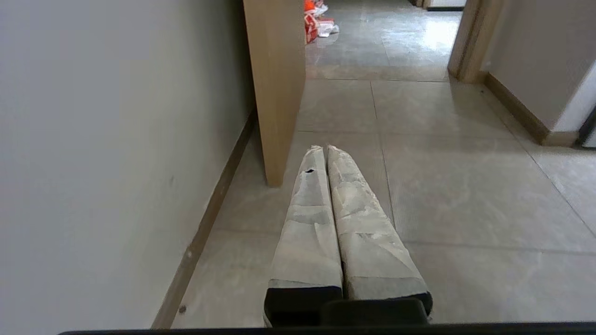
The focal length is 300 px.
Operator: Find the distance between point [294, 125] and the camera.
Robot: About 1409 mm from the camera.
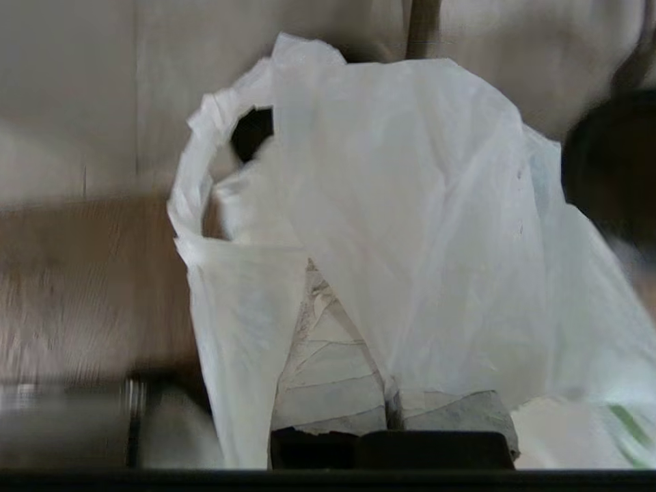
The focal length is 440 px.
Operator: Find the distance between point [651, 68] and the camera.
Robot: About 735 mm from the camera.
